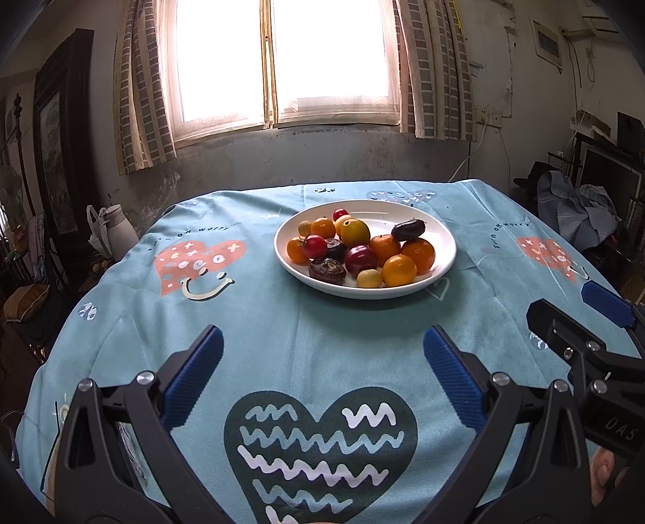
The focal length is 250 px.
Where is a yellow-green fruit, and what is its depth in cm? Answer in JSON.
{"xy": [355, 234], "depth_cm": 31.3}
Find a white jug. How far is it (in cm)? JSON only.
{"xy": [119, 232], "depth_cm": 70.5}
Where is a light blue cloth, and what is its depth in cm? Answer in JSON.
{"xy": [262, 323], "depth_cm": 25.6}
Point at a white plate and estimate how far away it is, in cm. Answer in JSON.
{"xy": [437, 236], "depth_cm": 35.2}
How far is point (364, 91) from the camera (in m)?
0.902
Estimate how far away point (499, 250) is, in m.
0.320
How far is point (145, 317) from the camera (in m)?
0.248
